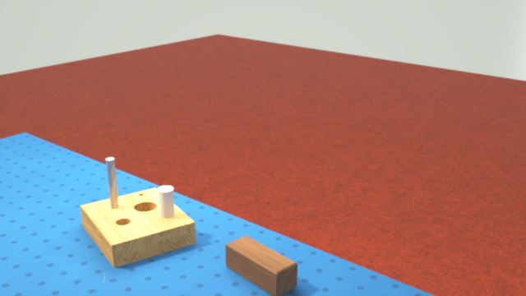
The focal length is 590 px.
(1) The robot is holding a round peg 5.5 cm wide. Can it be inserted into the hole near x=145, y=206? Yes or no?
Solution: No
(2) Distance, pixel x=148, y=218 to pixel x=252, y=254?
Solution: 15.0 cm
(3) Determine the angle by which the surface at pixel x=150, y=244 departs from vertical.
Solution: 0°
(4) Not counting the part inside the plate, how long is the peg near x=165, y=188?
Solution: 3.4 cm
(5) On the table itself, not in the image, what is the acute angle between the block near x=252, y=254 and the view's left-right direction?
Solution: 47°
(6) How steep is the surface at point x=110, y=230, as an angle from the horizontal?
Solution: 0°
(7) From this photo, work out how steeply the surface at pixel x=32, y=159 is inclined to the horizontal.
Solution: 0°
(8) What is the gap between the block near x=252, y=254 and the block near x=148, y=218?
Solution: 6.5 cm
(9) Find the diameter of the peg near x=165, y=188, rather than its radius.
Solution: 1.8 cm
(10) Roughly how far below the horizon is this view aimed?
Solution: 20°
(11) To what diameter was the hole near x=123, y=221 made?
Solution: 1.8 cm
